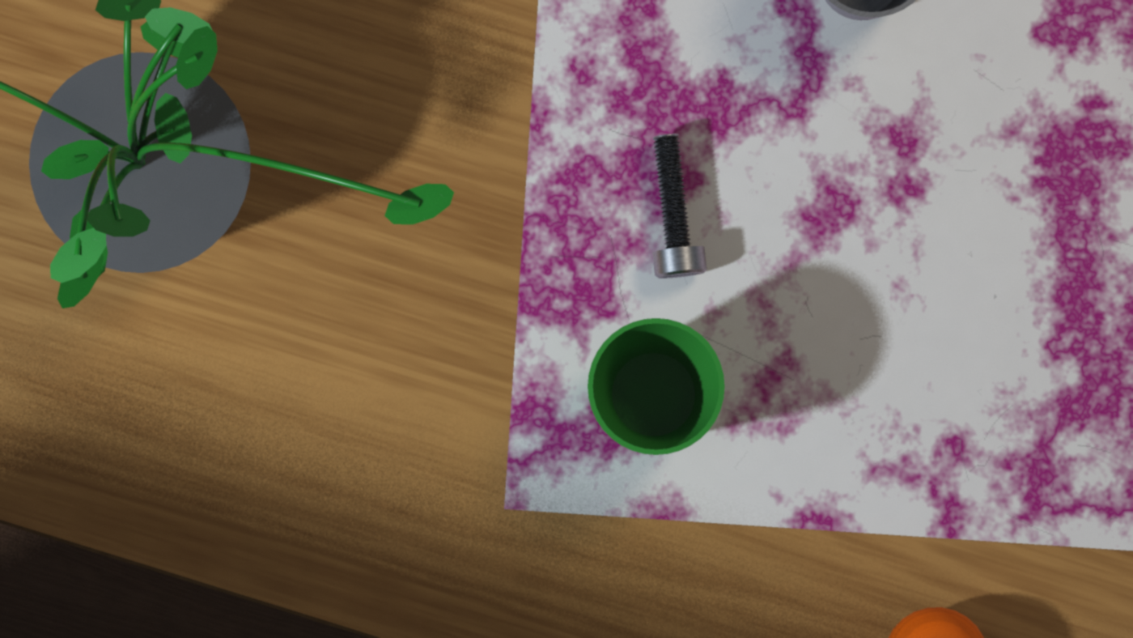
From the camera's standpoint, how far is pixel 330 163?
2.87 m

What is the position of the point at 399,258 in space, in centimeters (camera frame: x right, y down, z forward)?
(-9.7, -3.5, 286.1)

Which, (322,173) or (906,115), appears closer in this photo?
(322,173)

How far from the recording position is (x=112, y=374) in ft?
9.37

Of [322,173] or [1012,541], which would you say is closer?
[322,173]

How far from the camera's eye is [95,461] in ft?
9.36

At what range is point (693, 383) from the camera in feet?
9.35

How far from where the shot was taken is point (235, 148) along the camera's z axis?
275.3cm

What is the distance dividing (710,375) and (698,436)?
4.4 centimetres

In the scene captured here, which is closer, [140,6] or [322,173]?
[322,173]

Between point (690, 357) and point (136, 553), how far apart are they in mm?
342

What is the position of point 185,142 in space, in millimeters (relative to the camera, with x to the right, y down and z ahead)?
(-206, -95, 2651)

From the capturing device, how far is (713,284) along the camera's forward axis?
2859 mm

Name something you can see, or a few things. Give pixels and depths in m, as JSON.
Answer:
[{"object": "cup", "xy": [655, 386], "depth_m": 2.851}]

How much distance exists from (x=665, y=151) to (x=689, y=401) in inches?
5.72

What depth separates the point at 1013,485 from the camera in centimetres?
285.1

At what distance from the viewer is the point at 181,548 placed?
2.85 metres

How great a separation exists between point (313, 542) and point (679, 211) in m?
0.29
